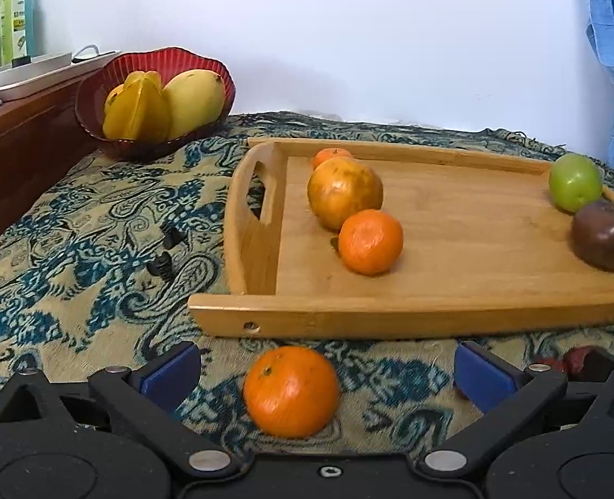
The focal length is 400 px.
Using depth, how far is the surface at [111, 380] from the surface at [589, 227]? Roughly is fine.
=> 31 centimeters
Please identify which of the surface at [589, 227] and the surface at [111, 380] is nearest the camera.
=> the surface at [111, 380]
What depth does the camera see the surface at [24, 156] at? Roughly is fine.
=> 39 centimeters
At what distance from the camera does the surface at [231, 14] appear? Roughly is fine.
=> 60 centimeters
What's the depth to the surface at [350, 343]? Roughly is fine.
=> 21 centimeters
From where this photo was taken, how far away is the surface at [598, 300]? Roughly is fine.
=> 20 centimeters
